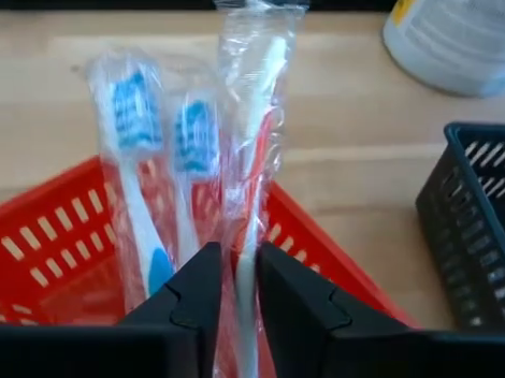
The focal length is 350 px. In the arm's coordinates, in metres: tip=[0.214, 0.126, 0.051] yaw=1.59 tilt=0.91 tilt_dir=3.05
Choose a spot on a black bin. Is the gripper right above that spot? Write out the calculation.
Black bin: at (482, 194)
Going straight down, the gripper lands at: (237, 257)
Offset right in the picture ≈ 0.108 m
Offset up in the picture ≈ 0.035 m
Picture right, in the arm's axes = (cos(yaw), sin(yaw)) = (cos(1.59), sin(1.59)) = (-0.019, 1.000)
Picture up, in the arm's axes = (-sin(yaw), cos(yaw)) = (-1.000, -0.019)
Move = offset right · picture right + offset up · picture up = 0.108 · (-0.019, 1.000) + 0.035 · (-1.000, -0.019) = (-0.037, 0.107) m
Target = tip + move = (0.214, 0.126) + (-0.037, 0.107) = (0.177, 0.233) m
Distance to move = √((-0.037)² + 0.107²) = 0.113 m
Lined up (within 0.02 m)? 0.113 ≥ 0.02, so no
